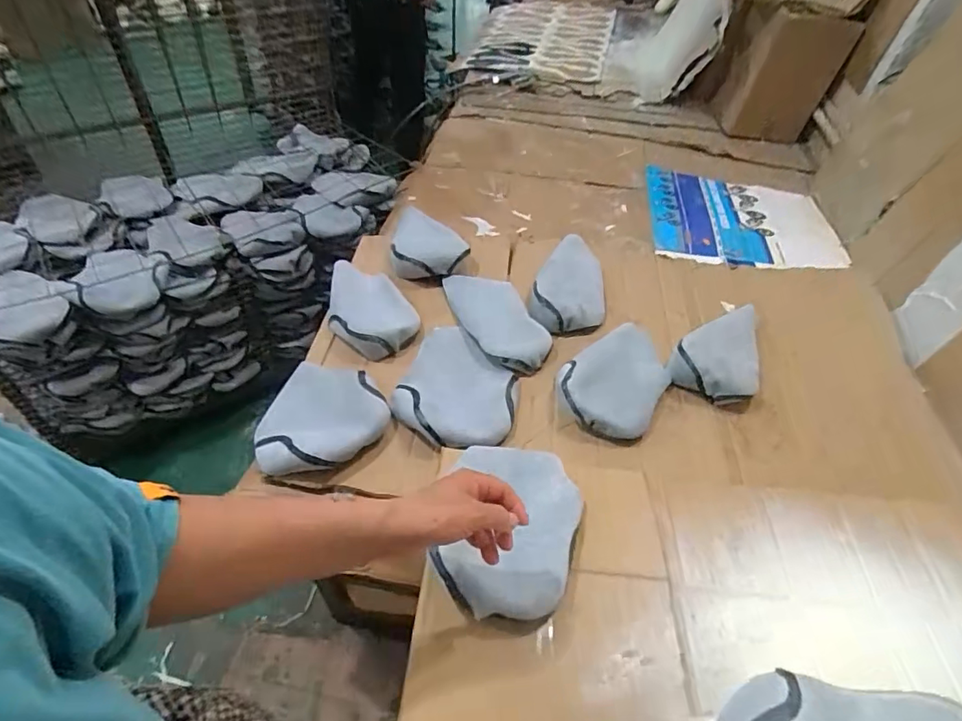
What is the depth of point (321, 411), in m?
0.81
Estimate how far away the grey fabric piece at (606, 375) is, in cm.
93.4
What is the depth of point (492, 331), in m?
0.98
